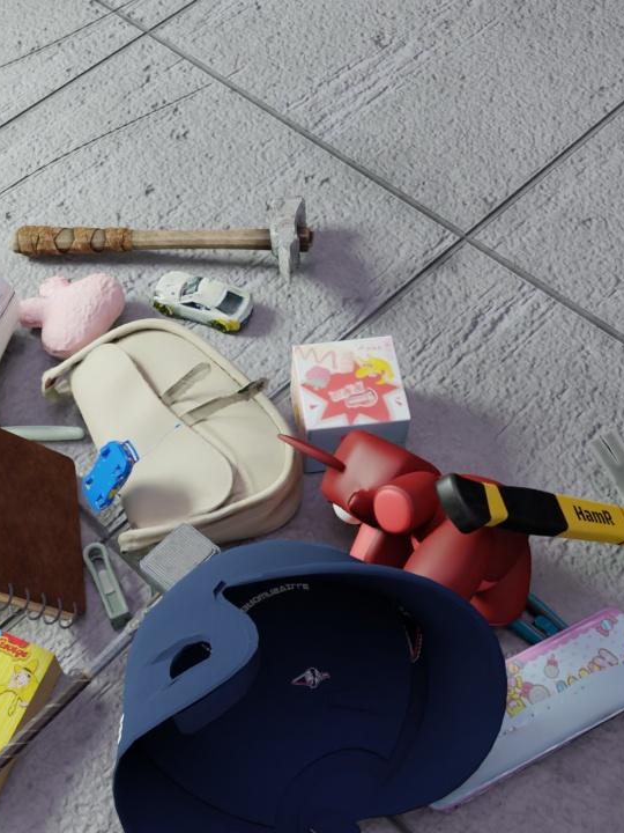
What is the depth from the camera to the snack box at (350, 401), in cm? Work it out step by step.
Edges: (290, 393), (406, 394)
True size across the line of sight ≈ 10.6 cm
Size in the image = √((406 − 290)² + (394 − 393)²) = 116 px
Focal length ≈ 1060 px
Distance = focal length × true size ÷ size in the image = 1060 × 10.6 ÷ 116 = 96.9 cm
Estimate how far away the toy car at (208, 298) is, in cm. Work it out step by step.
Edges: (153, 287), (250, 315)
True size across the line of sight ≈ 10.3 cm
Size in the image = √((250 − 153)² + (315 − 287)²) = 101 px
Distance = focal length × true size ÷ size in the image = 1060 × 10.3 ÷ 101 = 108.1 cm
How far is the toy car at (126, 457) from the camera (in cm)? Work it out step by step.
Edges: (176, 422), (96, 512)
True size across the line of sight ≈ 10.4 cm
Size in the image = √((176 − 96)² + (512 − 422)²) = 120 px
Distance = focal length × true size ÷ size in the image = 1060 × 10.4 ÷ 120 = 91.9 cm
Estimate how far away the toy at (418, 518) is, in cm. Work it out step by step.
Edges: (279, 437), (531, 562)
True size across the line of sight ≈ 22.6 cm
Size in the image = √((531 − 279)² + (562 − 437)²) = 281 px
Distance = focal length × true size ÷ size in the image = 1060 × 22.6 ÷ 281 = 85.3 cm
